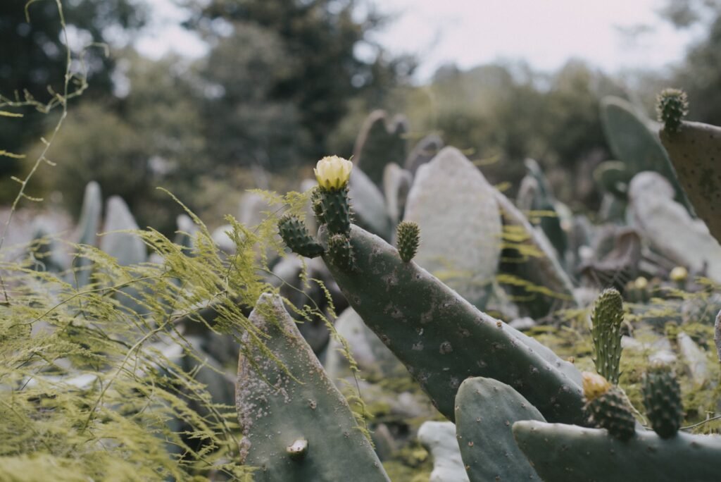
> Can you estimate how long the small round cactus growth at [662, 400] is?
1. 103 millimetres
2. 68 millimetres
2.
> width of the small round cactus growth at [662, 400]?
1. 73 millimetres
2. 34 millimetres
2.
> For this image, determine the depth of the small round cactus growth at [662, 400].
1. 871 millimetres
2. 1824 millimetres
1.
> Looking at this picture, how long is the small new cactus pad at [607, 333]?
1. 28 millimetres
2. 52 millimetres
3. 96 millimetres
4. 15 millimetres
3.
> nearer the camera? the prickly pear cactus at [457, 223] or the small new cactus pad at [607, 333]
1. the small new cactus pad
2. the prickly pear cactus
1.
